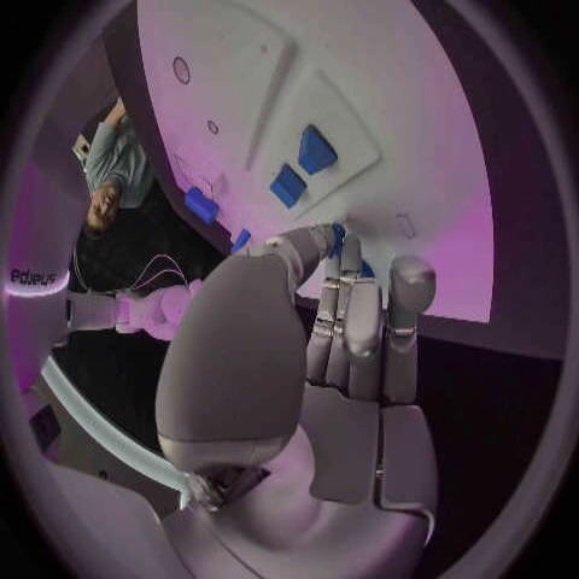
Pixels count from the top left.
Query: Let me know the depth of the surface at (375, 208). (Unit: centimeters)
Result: I'd say 11 centimeters.
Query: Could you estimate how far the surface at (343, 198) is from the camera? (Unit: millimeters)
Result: About 116 millimeters from the camera.
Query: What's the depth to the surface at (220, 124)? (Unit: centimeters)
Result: I'd say 10 centimeters.
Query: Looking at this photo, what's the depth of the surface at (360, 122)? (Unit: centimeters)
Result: 7 centimeters from the camera.
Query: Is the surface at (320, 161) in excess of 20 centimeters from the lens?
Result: no
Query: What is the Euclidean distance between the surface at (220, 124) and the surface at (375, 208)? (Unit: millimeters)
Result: Close to 137 millimeters.
